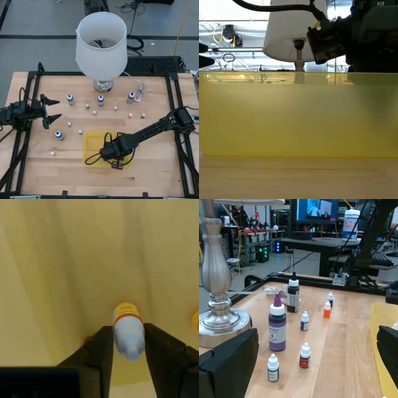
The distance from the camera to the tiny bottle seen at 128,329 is 3.7 inches.
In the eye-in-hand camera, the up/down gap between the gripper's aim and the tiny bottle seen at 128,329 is 0.3 inches up.
